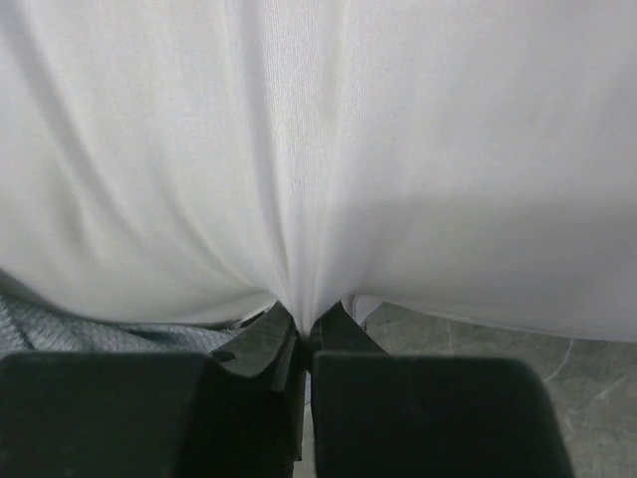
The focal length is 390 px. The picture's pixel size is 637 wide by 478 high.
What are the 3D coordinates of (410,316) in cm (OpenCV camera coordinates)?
(5.8, 5.5, 27.3)

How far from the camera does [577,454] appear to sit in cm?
25.1

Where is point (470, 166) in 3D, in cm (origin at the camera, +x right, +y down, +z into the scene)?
(5.2, -2.6, 14.2)

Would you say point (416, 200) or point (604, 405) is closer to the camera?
point (416, 200)

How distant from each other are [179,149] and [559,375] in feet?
0.874

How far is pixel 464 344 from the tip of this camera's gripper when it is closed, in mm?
163

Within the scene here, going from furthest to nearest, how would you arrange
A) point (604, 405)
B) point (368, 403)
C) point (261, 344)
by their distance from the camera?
point (604, 405) → point (261, 344) → point (368, 403)

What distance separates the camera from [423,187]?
144 millimetres

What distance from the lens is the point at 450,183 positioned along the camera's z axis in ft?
0.472

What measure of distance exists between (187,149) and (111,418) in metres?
0.132

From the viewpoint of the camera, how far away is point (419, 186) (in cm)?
14.3

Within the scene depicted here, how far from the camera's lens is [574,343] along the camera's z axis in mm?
255

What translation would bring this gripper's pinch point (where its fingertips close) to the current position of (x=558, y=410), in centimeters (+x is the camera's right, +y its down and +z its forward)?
(15.8, 9.6, 10.5)

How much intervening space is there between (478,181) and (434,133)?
25 mm

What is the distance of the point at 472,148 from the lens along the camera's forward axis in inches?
5.54

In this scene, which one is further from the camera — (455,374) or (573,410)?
(573,410)

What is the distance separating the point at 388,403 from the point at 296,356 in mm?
48

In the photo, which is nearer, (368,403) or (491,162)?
(368,403)

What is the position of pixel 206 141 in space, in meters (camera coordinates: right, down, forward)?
(-0.044, -0.035, 0.145)

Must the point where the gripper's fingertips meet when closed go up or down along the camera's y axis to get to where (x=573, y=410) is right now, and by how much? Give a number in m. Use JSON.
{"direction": "down", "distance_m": 0.095}

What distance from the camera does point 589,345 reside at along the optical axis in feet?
0.831

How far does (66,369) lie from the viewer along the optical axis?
0.033 meters

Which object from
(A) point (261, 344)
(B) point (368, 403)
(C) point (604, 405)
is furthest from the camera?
(C) point (604, 405)

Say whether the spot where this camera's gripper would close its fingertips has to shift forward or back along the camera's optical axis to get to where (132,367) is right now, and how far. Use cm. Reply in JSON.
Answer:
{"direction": "back", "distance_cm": 11.6}

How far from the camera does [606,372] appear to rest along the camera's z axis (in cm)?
25.1
